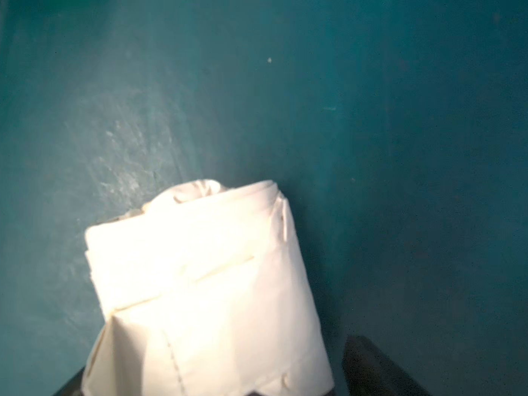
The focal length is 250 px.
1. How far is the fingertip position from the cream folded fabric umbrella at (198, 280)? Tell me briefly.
About 4.9 cm from the cream folded fabric umbrella at (198, 280).
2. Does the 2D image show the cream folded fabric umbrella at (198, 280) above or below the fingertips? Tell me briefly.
The cream folded fabric umbrella at (198, 280) appears above the fingertips in the 2D image.
